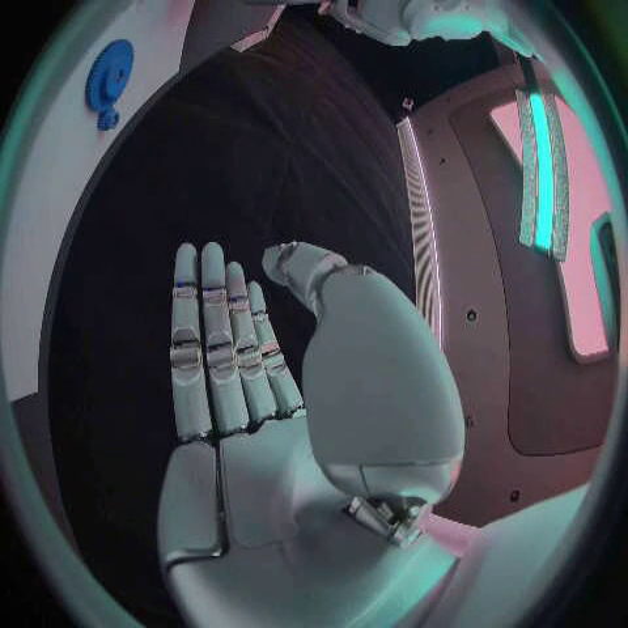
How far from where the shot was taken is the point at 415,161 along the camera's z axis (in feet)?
5.034
